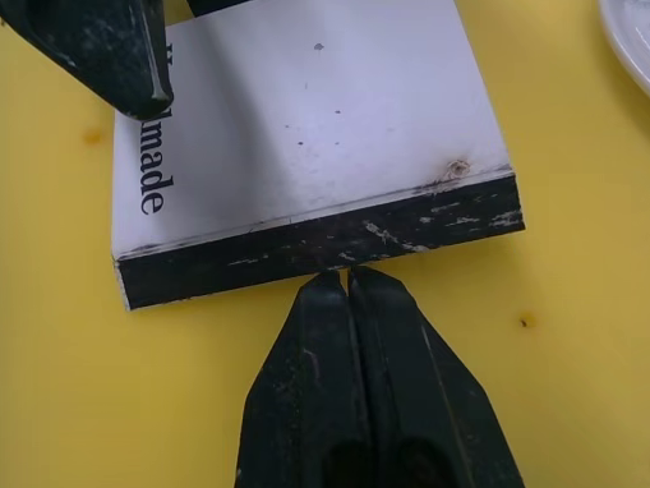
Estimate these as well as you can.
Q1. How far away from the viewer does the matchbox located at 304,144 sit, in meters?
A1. It's about 0.11 meters away.

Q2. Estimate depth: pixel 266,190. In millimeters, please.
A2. I'd estimate 105 millimeters.

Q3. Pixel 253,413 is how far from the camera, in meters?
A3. Depth: 0.06 meters.

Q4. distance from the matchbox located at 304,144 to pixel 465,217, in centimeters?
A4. I'd say 4 centimeters.

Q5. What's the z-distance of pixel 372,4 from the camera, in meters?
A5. The camera is 0.12 meters from pixel 372,4.

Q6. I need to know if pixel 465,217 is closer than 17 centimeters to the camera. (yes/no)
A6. yes

